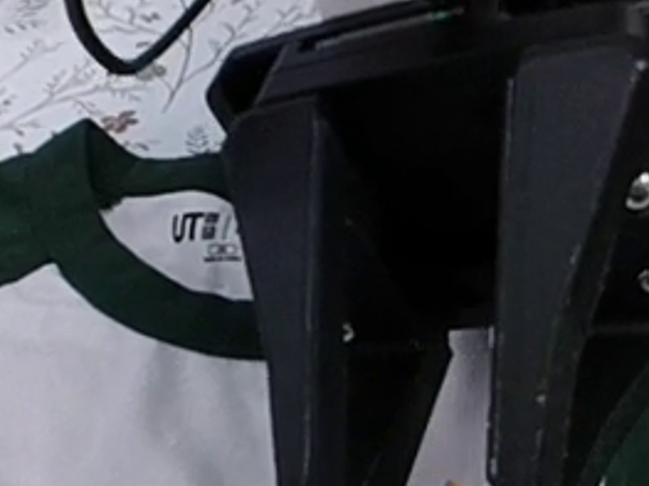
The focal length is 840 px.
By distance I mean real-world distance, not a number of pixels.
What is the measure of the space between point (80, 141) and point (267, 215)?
8.84 inches

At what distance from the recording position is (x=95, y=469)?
0.234 m

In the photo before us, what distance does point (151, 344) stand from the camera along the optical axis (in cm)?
27.1

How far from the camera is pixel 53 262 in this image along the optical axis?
301 mm

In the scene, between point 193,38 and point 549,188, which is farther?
point 193,38

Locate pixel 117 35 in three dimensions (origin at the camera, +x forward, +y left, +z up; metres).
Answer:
(0.447, 0.115, 0.114)

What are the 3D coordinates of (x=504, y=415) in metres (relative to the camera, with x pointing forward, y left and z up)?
(0.102, -0.022, -0.022)

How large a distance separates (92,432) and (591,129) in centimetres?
18.5

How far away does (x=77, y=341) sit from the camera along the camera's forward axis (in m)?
0.272

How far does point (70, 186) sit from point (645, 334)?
0.246m

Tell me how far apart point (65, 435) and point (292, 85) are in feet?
0.487

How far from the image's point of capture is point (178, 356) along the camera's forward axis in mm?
267

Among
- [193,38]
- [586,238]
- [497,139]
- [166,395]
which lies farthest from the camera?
[193,38]

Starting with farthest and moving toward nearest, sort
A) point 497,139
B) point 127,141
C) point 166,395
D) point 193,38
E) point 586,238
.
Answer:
point 193,38
point 127,141
point 166,395
point 497,139
point 586,238

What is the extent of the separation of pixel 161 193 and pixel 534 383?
0.791ft

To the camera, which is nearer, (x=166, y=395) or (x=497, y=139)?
(x=497, y=139)

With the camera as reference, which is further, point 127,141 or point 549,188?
point 127,141

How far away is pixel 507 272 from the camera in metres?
0.109

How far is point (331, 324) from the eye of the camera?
12.4 centimetres

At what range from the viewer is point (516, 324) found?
105 mm

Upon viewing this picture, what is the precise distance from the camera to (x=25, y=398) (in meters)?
0.255

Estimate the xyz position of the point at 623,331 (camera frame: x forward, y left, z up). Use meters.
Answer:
(0.140, -0.052, -0.015)
